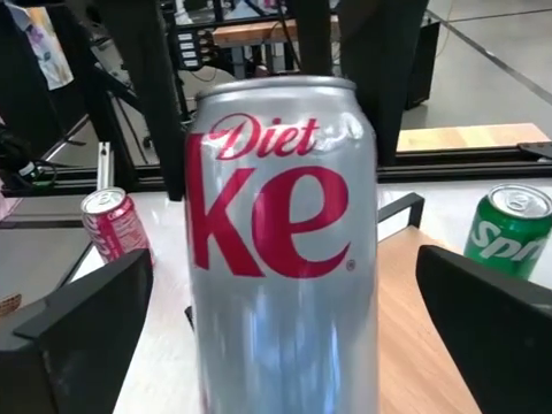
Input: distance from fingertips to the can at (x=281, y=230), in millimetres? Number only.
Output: 14
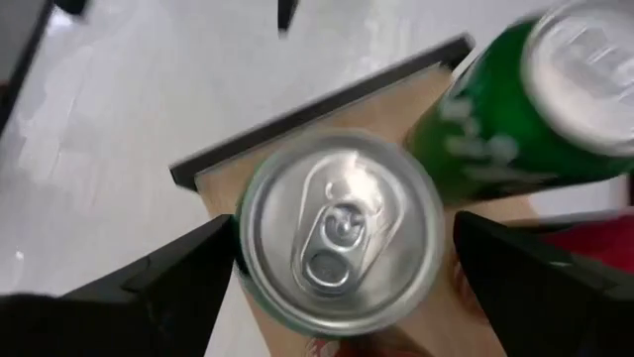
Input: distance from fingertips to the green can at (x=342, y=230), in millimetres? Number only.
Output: 27
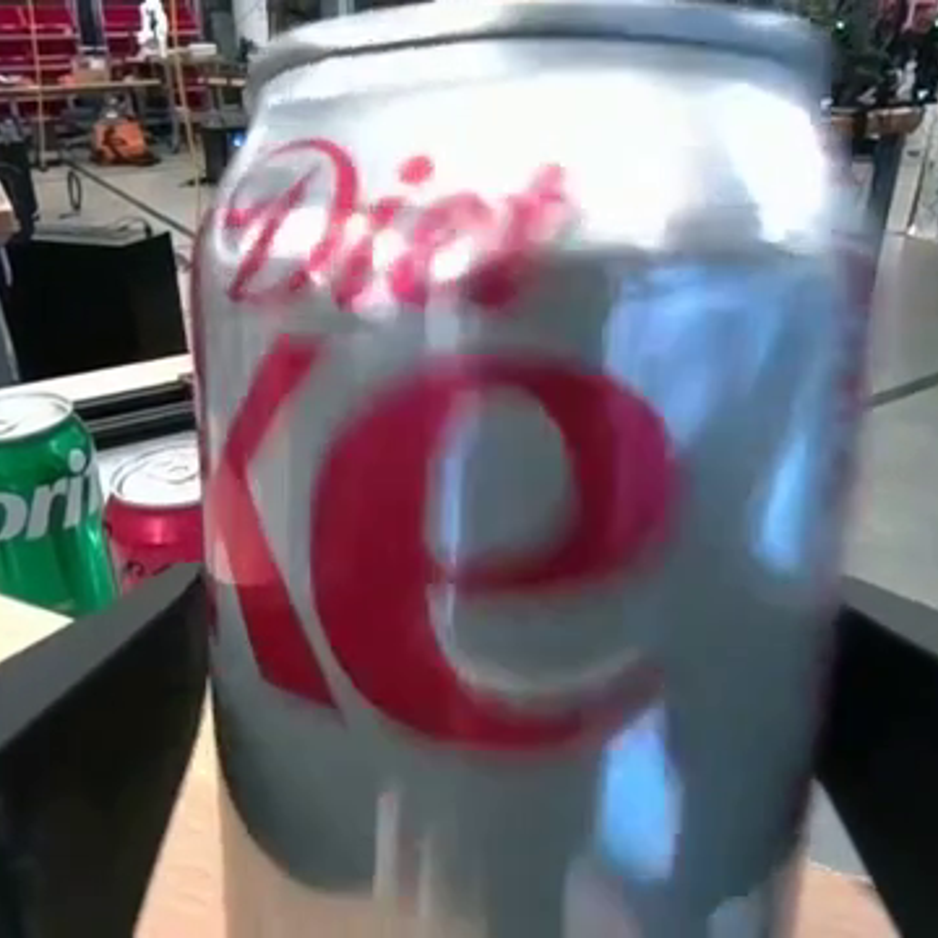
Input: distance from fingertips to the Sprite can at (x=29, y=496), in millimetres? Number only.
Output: 334
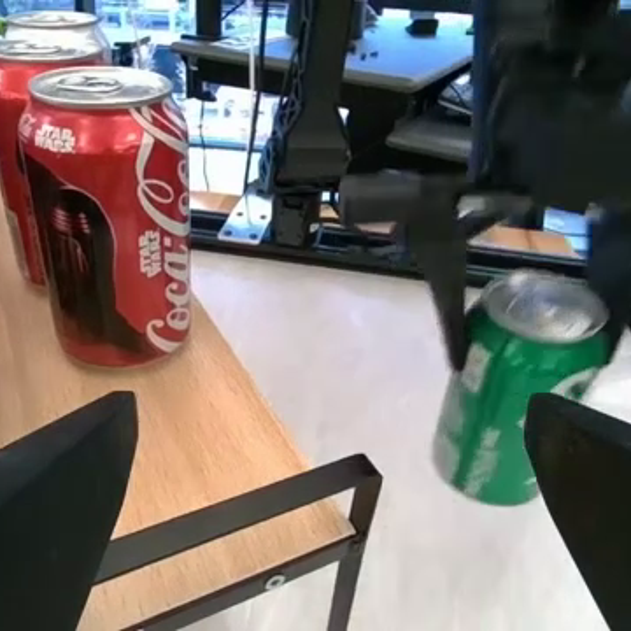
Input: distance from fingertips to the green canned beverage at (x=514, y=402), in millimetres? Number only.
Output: 203
